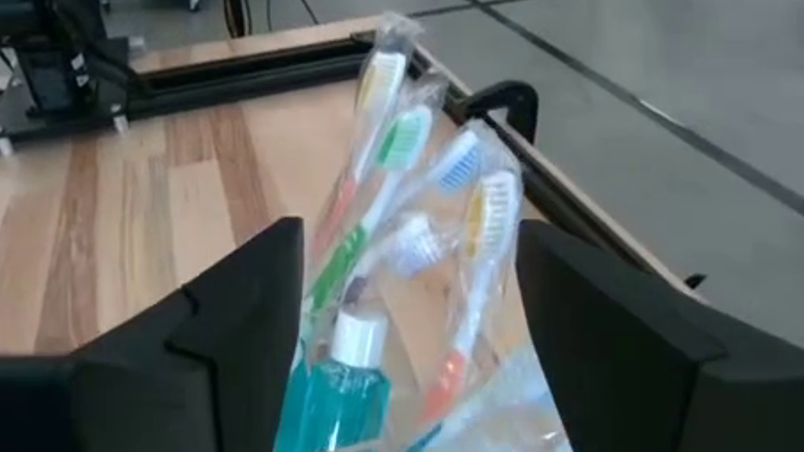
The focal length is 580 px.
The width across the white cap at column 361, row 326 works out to 22 mm.
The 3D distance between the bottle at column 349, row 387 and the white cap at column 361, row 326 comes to 25 mm.
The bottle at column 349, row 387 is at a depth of 243 mm.
